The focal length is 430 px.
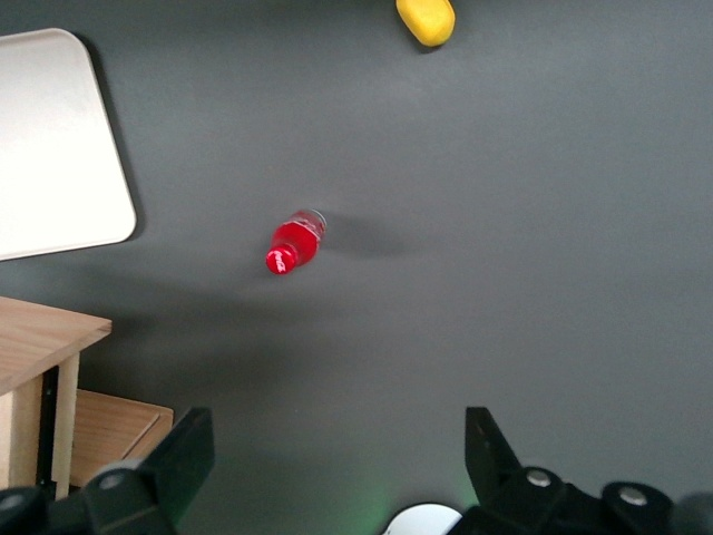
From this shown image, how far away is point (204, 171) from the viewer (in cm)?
57.5

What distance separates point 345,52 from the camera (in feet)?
1.757

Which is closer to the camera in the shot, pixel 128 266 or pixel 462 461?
pixel 128 266

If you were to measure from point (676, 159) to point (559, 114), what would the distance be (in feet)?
0.568

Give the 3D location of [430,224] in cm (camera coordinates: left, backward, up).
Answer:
(-9.4, -59.1, 6.0)

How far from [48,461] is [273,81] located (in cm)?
48.5

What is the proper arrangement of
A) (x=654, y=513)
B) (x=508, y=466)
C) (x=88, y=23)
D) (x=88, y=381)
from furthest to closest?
(x=88, y=381)
(x=88, y=23)
(x=508, y=466)
(x=654, y=513)

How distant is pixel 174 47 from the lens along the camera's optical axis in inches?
21.04

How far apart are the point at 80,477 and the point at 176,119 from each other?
1.490 ft

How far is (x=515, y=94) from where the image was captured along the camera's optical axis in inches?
21.53

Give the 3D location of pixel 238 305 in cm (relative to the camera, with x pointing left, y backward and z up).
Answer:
(17.9, -62.5, -5.5)

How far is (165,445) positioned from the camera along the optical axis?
0.116 meters

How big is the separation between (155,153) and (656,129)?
66.3 cm

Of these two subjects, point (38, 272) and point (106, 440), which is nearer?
point (106, 440)

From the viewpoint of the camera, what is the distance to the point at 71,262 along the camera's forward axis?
60.9cm

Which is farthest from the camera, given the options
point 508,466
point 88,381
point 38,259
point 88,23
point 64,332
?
point 88,381

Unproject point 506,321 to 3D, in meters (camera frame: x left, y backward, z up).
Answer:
(-0.211, -0.628, -0.079)

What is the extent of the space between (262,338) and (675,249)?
0.605 m

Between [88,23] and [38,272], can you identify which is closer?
[88,23]

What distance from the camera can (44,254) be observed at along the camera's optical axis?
0.606m

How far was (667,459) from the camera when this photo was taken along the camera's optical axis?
27.10 inches

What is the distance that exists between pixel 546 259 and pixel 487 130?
0.197 metres

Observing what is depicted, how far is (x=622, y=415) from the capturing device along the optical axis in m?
0.668
